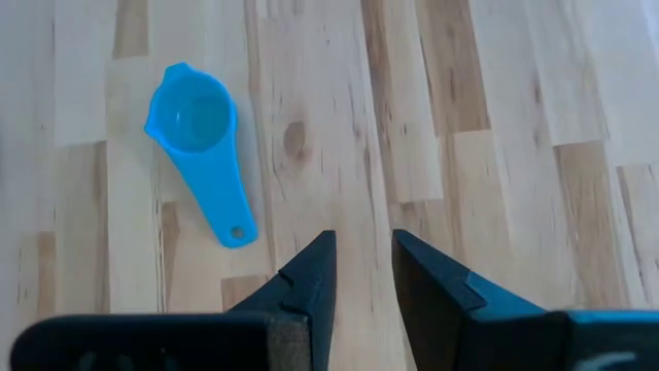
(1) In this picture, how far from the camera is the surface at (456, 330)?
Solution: about 2.4 inches
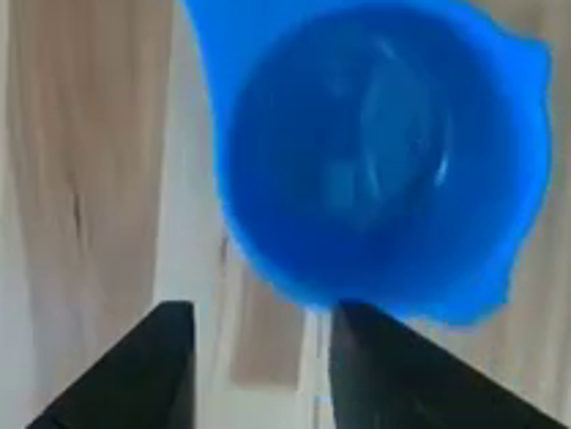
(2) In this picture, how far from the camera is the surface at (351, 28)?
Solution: about 9.3 inches
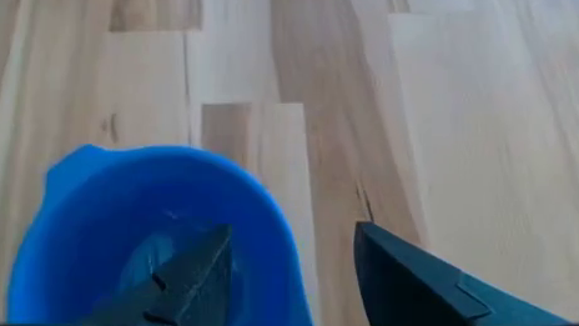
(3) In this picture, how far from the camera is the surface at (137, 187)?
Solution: about 4.8 inches
